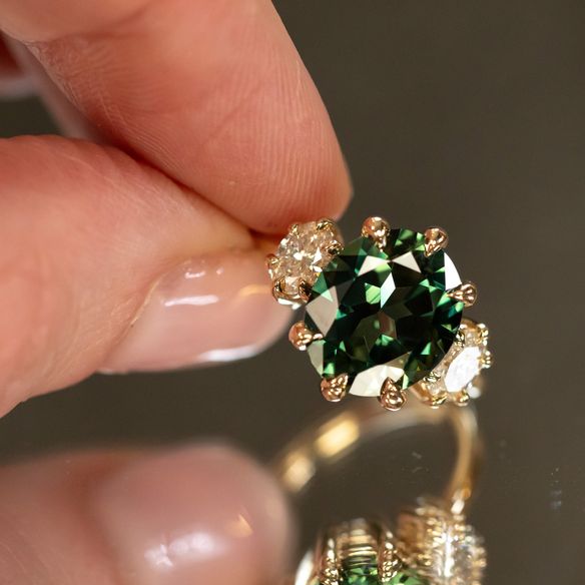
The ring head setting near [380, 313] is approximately 0.015 metres in width.
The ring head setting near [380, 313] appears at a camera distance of 0.105 metres.
